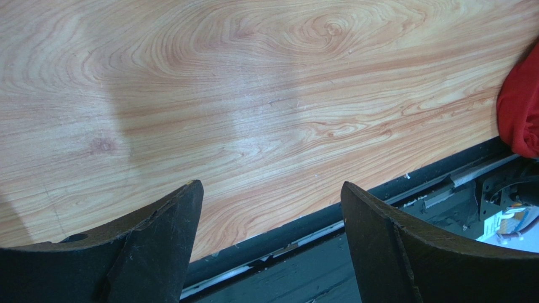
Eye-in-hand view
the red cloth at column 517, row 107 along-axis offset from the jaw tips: 18.1 cm.
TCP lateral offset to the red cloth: Right by 30.2 cm.
